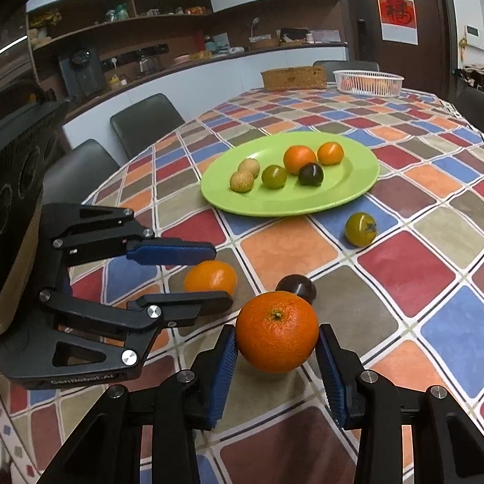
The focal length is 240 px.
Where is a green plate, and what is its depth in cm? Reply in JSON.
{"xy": [346, 181], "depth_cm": 24.5}
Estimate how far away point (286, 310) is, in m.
0.11
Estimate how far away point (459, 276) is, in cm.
16.1
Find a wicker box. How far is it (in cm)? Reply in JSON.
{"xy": [297, 78], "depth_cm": 73.7}
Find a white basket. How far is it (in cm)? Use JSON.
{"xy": [350, 81], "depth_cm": 63.0}
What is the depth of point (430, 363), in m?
0.12
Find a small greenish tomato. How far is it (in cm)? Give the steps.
Location: (361, 230)
Edges: (347, 220), (374, 238)
Size in the image = sqrt((374 - 347)**2 + (238 - 220)**2) = 32 px
Real size ~ 2.6 cm
Depth = focal length * real size / size in the image = 240 * 2.6 / 32 = 19.5 cm
